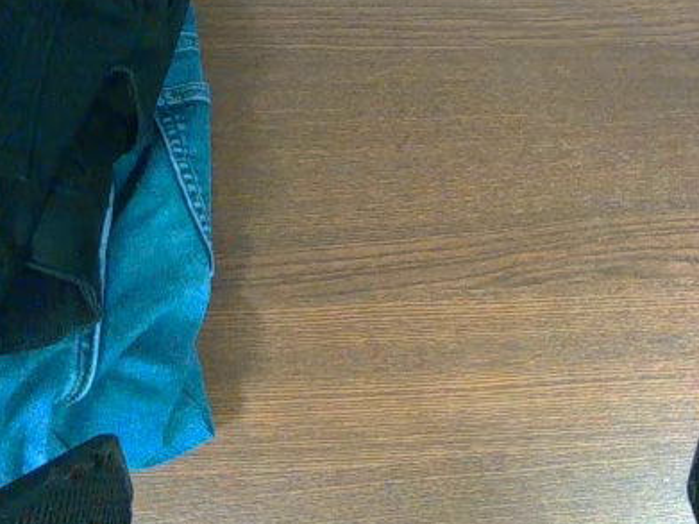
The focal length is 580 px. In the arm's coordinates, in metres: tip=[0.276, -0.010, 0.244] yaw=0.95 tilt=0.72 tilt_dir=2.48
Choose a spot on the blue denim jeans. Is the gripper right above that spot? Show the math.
Blue denim jeans: at (156, 347)
Spot straight below the gripper: (395, 428)
Gap right in the picture ≈ -0.126 m
Gap up in the picture ≈ 0.040 m
Picture right, in the arm's axes = (cos(yaw), sin(yaw)) = (cos(0.95), sin(0.95)) = (0.582, 0.813)
Picture up, in the arm's axes = (-sin(yaw), cos(yaw)) = (-0.813, 0.582)
Move = gap right × picture right + gap up × picture up = -0.126 × (0.582, 0.813) + 0.040 × (-0.813, 0.582) = (-0.106, -0.079) m
Target = tip + move = (0.276, -0.010) + (-0.106, -0.079) = (0.170, -0.089) m
Distance to move = √((-0.106)² + (-0.079)²) = 0.132 m
Lined up (within 0.02 m)? 0.132 ≥ 0.02, so no
